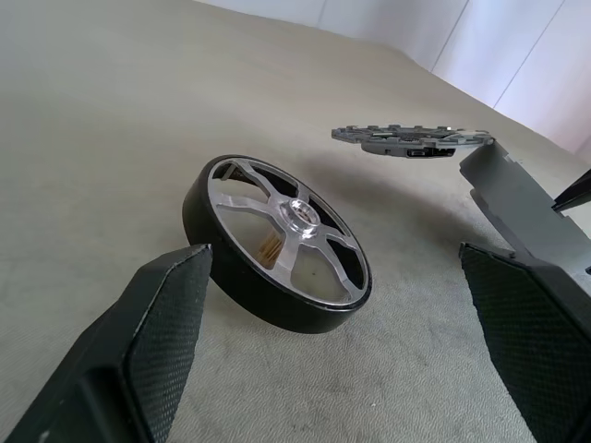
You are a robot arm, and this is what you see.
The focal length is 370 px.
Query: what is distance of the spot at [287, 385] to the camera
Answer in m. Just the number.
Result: 0.116
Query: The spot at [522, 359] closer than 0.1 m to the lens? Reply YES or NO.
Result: YES
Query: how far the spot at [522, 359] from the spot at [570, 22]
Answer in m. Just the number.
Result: 1.152
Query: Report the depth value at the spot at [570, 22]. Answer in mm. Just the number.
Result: 884
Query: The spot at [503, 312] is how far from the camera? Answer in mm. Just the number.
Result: 81
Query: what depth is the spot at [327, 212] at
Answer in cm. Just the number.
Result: 16.7
